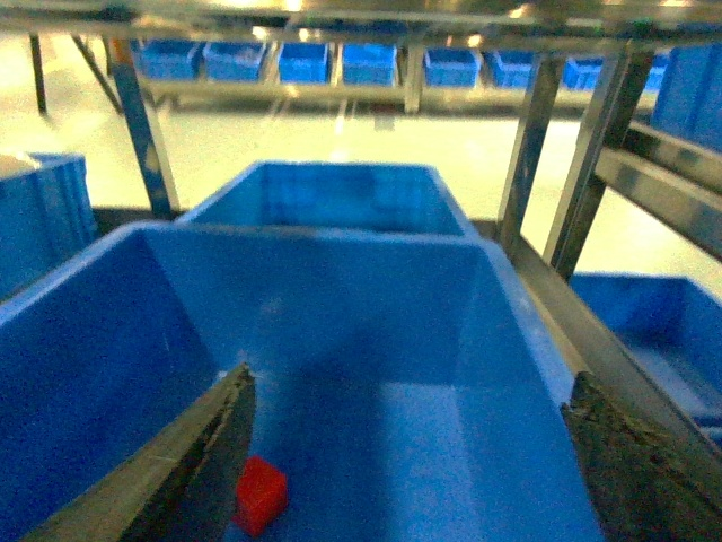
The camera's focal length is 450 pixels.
### Gripper needs to face the cube at (258, 496). What's the shift across and up/down, in inches? Reply in plain English.
Just 3.6 inches left and 8.9 inches down.

### How far ahead of the fingertips is the cube at (258, 496), measured along the gripper's pointing direction, in inches? Reply in plain English.
The cube at (258, 496): 4.9 inches.

